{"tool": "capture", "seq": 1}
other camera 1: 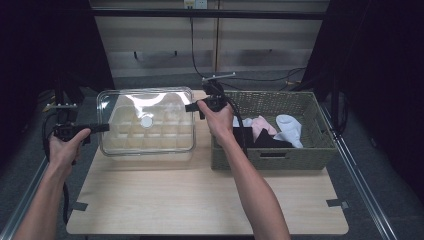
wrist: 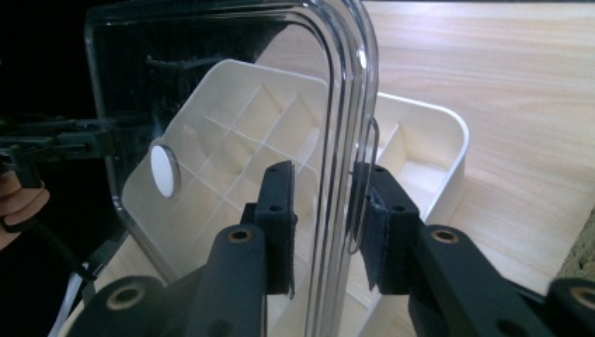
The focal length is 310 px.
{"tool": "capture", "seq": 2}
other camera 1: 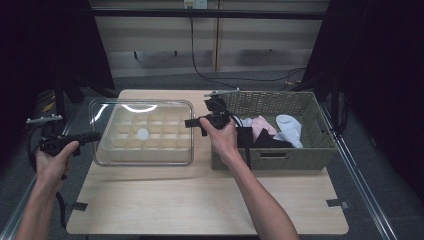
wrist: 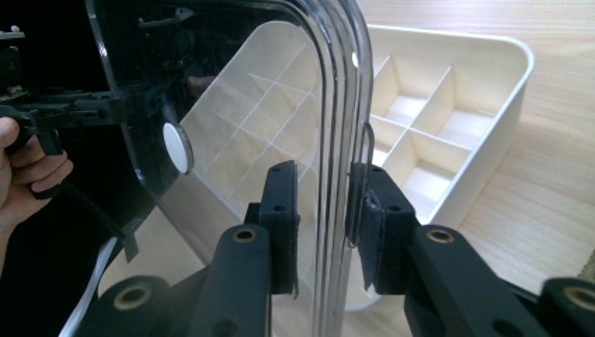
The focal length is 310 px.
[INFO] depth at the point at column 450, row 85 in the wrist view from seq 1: 28.4 cm.
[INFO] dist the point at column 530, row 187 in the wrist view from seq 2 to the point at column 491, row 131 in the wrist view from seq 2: 7.7 cm.
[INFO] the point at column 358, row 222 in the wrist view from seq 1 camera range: 8.9 cm.
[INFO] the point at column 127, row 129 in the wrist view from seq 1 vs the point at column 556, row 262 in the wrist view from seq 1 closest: The point at column 556, row 262 in the wrist view from seq 1.
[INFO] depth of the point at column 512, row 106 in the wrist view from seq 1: 24.8 cm.
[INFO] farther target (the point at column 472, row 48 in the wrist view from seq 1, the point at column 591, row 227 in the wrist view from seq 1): The point at column 472, row 48 in the wrist view from seq 1.
